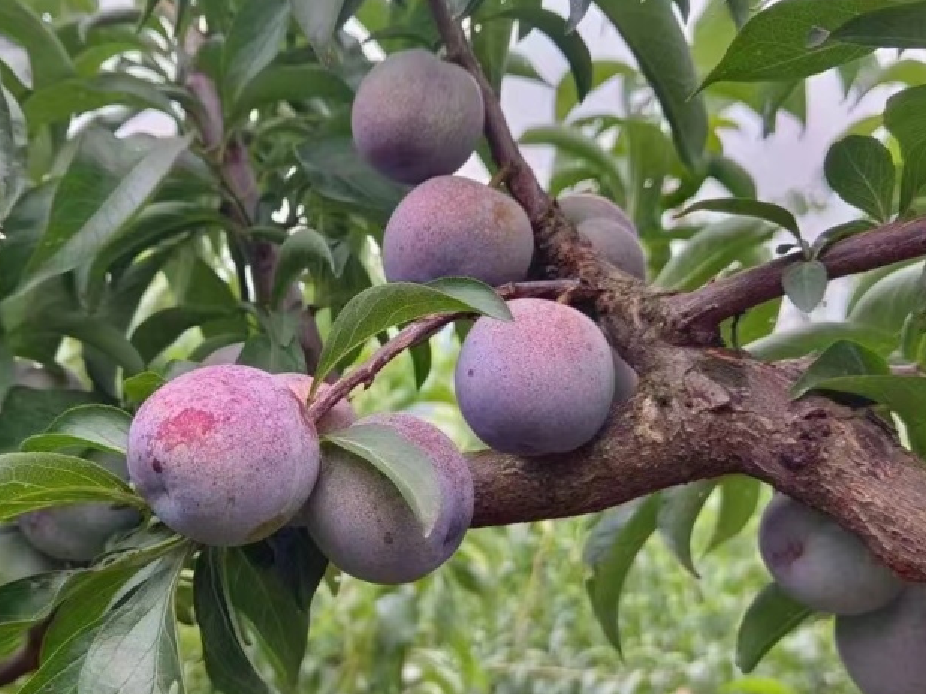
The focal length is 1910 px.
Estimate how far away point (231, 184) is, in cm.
64.2
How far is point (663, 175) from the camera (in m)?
0.667
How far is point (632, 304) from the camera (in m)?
0.519
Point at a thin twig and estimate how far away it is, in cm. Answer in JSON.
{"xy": [421, 334], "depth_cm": 48.9}
